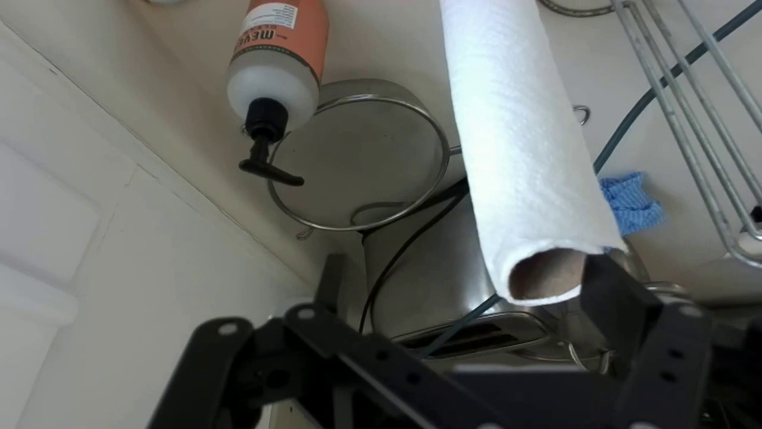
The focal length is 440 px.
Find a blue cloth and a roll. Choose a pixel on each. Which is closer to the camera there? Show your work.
Blue cloth: pixel (632, 203), depth ≈ 53.1 cm
Roll: pixel (529, 149), depth ≈ 17.9 cm
Depths: 17.9 < 53.1
Answer: roll
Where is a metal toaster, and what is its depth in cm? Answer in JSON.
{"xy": [428, 261], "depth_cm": 52.7}
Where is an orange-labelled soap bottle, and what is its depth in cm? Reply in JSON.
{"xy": [279, 53], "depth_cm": 28.9}
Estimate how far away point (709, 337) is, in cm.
10.3
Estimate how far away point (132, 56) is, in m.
0.358
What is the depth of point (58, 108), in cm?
31.8
